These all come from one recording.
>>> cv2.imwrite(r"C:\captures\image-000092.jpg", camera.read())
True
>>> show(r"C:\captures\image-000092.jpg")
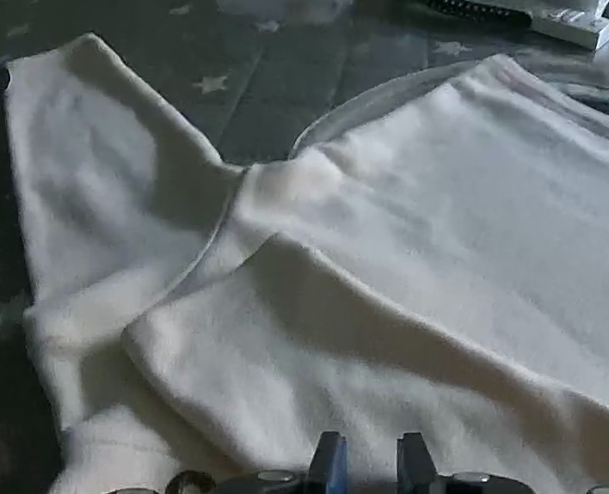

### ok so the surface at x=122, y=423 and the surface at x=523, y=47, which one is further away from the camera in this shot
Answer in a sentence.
The surface at x=523, y=47, it's more distant.

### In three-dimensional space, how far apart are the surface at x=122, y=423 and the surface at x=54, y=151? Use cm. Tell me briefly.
About 18.5 cm, straight-line.

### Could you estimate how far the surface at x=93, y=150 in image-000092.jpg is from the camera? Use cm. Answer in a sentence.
The surface at x=93, y=150 in image-000092.jpg sits about 31.4 cm away.

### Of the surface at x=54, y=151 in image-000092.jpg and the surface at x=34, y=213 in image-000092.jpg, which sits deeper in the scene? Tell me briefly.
The surface at x=54, y=151 in image-000092.jpg.

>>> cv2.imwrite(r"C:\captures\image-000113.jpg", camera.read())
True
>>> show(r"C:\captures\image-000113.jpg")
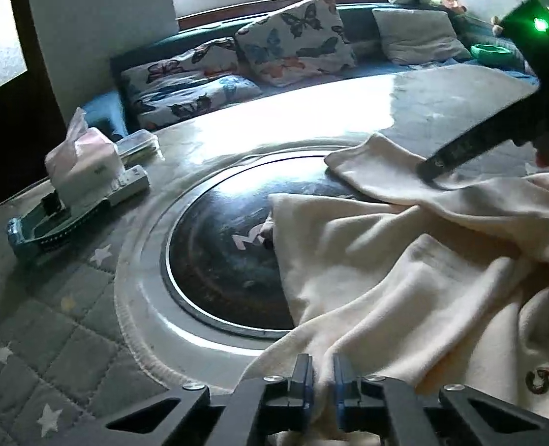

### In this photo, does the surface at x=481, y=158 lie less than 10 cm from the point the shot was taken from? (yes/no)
No.

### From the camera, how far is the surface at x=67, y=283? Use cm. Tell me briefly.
Approximately 29.1 cm.

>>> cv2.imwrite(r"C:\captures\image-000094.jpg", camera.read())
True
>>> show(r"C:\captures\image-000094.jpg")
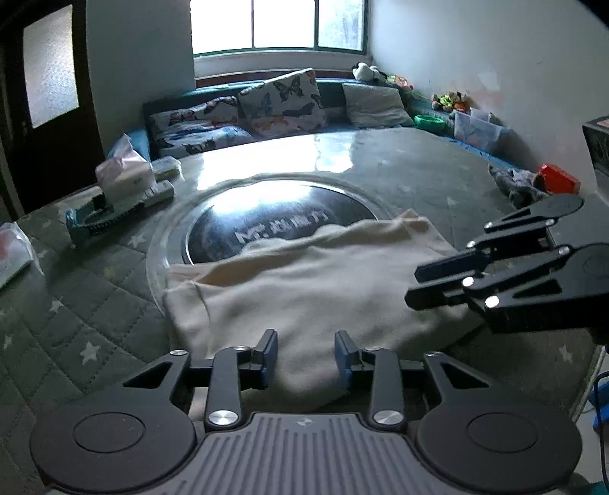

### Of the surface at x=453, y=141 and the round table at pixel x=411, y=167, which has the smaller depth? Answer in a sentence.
The round table at pixel x=411, y=167 is closest.

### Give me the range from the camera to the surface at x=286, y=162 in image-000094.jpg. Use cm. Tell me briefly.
About 48.5 cm.

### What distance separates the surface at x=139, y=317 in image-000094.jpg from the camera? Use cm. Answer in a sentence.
It's 21.5 cm away.

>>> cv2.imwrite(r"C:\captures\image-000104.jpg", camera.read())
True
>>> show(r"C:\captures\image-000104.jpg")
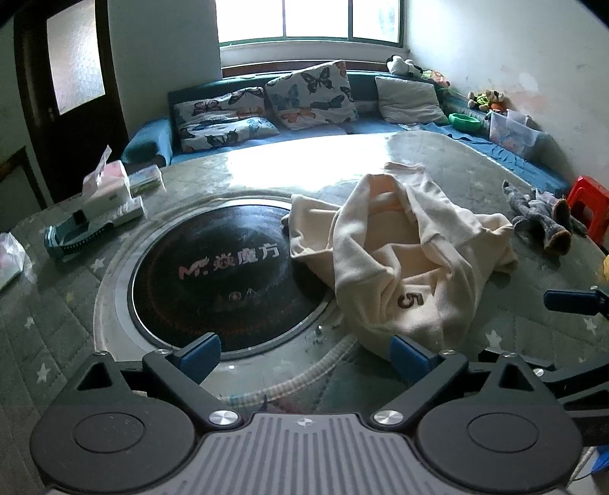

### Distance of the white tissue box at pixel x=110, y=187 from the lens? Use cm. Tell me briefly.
35.5 cm.

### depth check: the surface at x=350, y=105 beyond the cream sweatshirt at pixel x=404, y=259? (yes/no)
Yes.

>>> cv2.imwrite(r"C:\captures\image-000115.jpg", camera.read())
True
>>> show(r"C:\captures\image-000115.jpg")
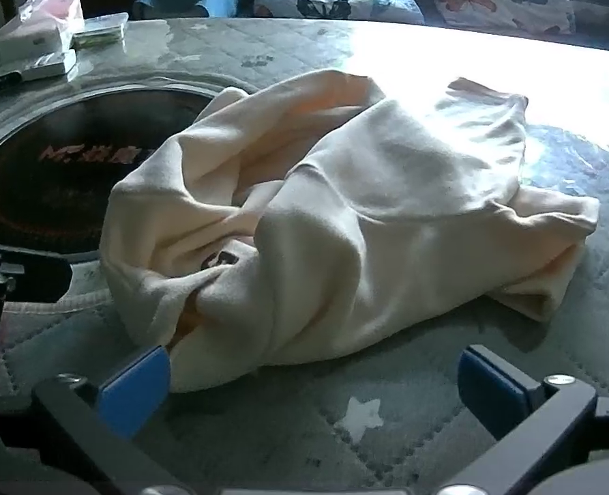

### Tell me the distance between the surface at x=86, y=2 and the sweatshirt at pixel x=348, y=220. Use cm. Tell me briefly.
266.4 cm or so.

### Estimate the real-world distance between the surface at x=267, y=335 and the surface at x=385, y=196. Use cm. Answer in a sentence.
I get 10.1 cm.

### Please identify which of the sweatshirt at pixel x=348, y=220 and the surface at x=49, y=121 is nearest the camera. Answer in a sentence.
I'd say the sweatshirt at pixel x=348, y=220.

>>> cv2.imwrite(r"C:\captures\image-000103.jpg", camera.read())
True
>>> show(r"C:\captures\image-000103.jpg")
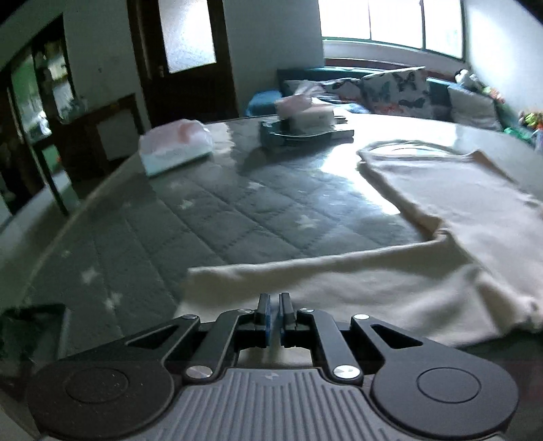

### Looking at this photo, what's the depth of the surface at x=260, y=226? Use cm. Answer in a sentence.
Its depth is about 24.6 cm.

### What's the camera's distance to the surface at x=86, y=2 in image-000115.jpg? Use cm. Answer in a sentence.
I'd estimate 225.3 cm.

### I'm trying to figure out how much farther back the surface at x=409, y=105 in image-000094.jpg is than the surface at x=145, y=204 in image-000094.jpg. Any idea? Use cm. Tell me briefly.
192.5 cm farther.

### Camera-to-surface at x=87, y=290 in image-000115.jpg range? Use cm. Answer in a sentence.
It's 25.2 cm away.

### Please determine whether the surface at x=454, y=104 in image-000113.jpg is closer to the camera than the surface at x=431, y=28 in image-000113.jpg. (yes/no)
Yes.

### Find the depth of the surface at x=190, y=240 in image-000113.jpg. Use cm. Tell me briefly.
About 31.0 cm.

